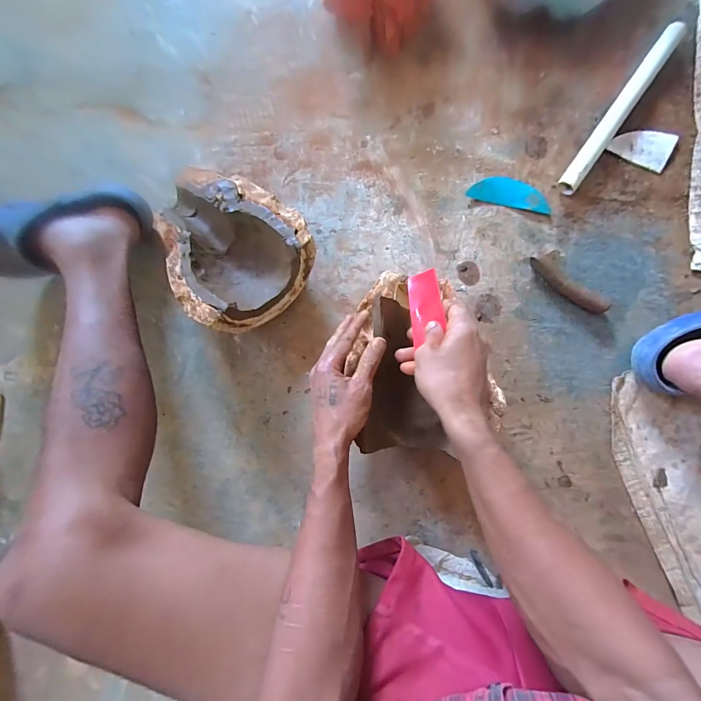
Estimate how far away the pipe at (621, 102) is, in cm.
49.3
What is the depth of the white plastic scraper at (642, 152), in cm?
49.9
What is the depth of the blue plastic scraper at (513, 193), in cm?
51.2
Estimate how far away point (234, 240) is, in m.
0.45
